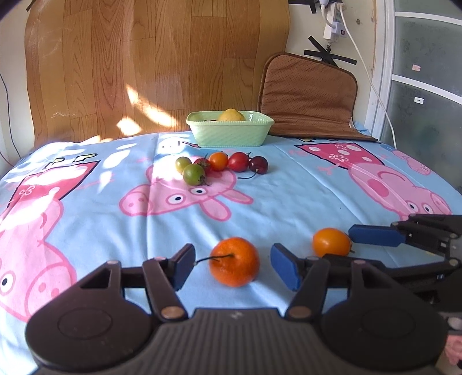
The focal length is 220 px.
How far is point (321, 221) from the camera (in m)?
0.23
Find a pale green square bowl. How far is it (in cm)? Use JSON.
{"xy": [249, 133], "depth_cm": 39.2}
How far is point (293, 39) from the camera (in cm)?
48.8
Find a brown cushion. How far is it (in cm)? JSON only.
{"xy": [308, 97], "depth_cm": 58.1}
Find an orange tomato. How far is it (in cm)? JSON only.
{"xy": [328, 240], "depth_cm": 17.1}
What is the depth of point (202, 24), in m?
0.40
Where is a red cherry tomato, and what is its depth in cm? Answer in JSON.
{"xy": [238, 163], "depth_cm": 30.1}
